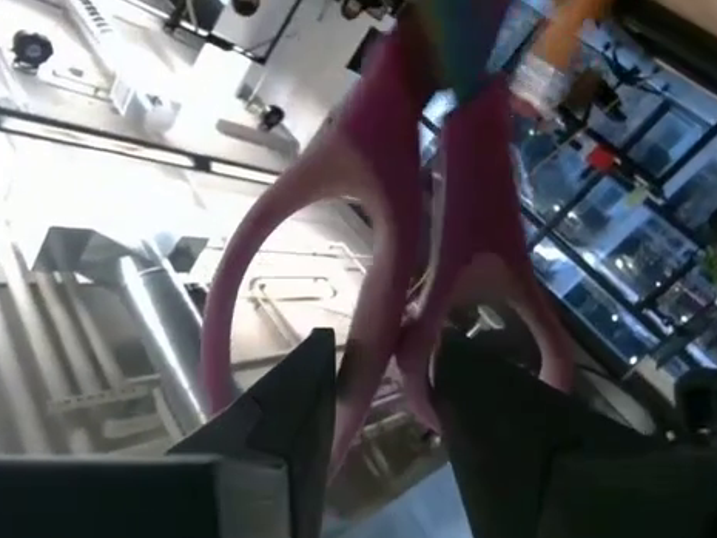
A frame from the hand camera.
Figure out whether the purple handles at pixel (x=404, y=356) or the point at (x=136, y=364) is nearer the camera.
I'd say the purple handles at pixel (x=404, y=356).
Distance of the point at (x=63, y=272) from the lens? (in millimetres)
Roughly 2243 mm.
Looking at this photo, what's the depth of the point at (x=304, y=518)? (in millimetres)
Looks like 69 mm.
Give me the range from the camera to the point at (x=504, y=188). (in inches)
The point at (x=504, y=188) sits about 4.2 in away.
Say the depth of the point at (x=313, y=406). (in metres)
Roughly 0.072 m.
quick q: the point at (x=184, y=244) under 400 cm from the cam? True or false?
True
